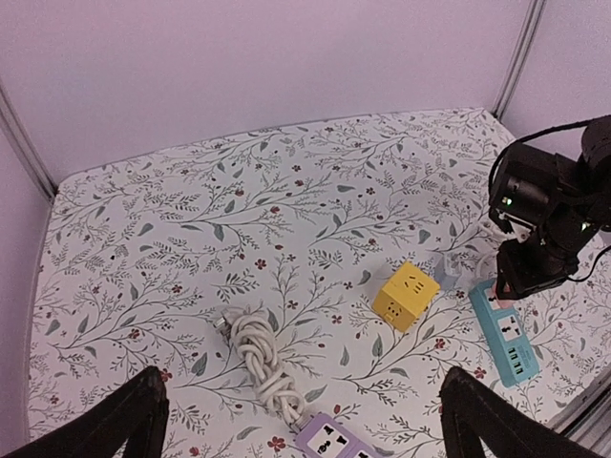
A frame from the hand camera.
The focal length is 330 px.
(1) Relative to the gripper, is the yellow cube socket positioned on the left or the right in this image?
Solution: right
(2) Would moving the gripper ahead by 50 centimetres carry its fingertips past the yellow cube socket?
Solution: Yes
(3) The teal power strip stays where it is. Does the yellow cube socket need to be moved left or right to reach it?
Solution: right
